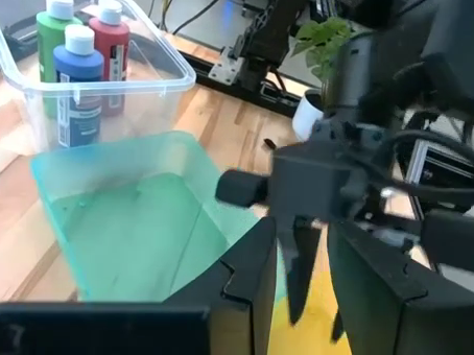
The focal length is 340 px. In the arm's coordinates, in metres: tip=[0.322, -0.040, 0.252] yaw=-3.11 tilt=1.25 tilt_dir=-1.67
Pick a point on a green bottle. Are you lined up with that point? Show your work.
Green bottle: at (55, 19)
Going straight down, the gripper lands: below the picture
Error right in the picture: about -0.244 m
Error up in the picture: about 0.354 m
Picture right, in the arm's axes = (cos(yaw), sin(yaw)) = (cos(-3.11), sin(-3.11)) = (-1.000, -0.032)
Picture up, in the arm's axes = (-sin(yaw), cos(yaw)) = (0.032, -1.000)
Move = error right * picture right + error up * picture up = -0.244 * (-1.000, -0.032) + 0.354 * (0.032, -1.000) = (0.255, -0.346) m
Goal = tip + move = (0.322, -0.040) + (0.255, -0.346) = (0.577, -0.386) m
Distance to move = sqrt(0.255^2 + (-0.346)^2) = 0.430 m
Lined up (within 0.02 m)? 0.430 >= 0.02, so no
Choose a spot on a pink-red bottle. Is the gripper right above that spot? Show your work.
Pink-red bottle: at (111, 29)
Going straight down, the gripper lands: below the picture
Error right in the picture: about -0.190 m
Error up in the picture: about 0.383 m
Picture right, in the arm's axes = (cos(yaw), sin(yaw)) = (cos(-3.11), sin(-3.11)) = (-1.000, -0.032)
Picture up, in the arm's axes = (-sin(yaw), cos(yaw)) = (0.032, -1.000)
Move = error right * picture right + error up * picture up = -0.190 * (-1.000, -0.032) + 0.383 * (0.032, -1.000) = (0.202, -0.377) m
Goal = tip + move = (0.322, -0.040) + (0.202, -0.377) = (0.524, -0.417) m
Distance to move = sqrt(0.202^2 + (-0.377)^2) = 0.428 m
Lined up (within 0.02 m)? 0.428 >= 0.02, so no
